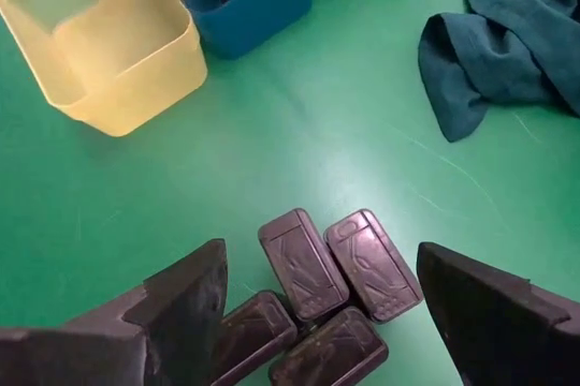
To slip past the yellow tray at (110, 84) without contact, should the gripper travel along the left or right part of the frame? right
If I pad the canvas so the dark green cloth at (530, 52) ends up centred, which side needs no padding, left or right? left
